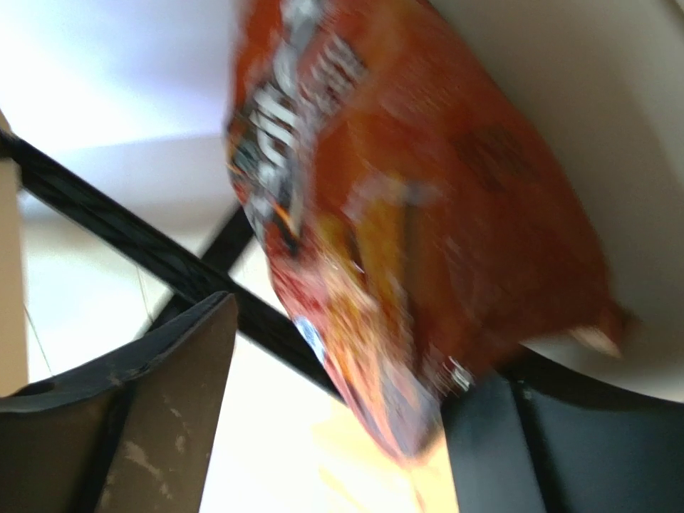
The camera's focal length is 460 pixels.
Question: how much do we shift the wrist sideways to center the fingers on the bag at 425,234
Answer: Right 0.8 inches.

